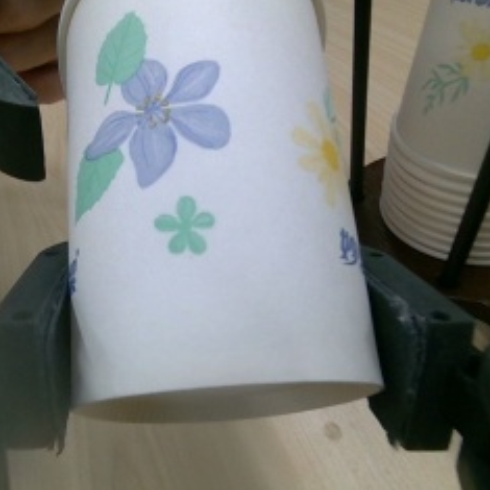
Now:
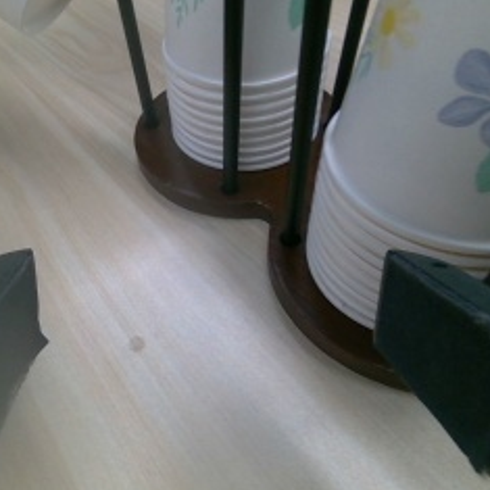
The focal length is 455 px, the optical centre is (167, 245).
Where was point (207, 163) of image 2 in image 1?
[428, 252]
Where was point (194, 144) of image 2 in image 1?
[416, 232]
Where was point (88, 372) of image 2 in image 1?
[279, 449]
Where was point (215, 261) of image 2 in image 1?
hidden
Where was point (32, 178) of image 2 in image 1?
hidden
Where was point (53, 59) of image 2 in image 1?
hidden
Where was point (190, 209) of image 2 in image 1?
hidden
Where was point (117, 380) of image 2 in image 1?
[310, 466]
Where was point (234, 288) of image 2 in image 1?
hidden
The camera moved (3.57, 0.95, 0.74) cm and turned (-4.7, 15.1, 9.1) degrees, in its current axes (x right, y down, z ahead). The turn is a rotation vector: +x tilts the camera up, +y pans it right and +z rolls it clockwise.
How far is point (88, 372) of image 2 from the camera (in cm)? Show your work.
Match in image 1: (279, 449)
Lens distortion: small
Without the rotation = (279, 449) rotated by (4.7, -15.1, -9.1) degrees = (182, 390)
Parallax in x = 182 − 88 = 94 px
Pixels from centre = 182 − 167 = 15 px
Depth = (focal length × move right − pixels from centre × move ahead) ÷ parallax = (455 × 3.57 − 15 × 0.74) ÷ 94 = (1624.35 − 11.1) ÷ 94 = 1613.25 ÷ 94 = 17.2 cm
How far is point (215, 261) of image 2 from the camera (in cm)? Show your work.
Match in image 1: hidden, so can't triangulate
Depth ≈ 19.5 cm
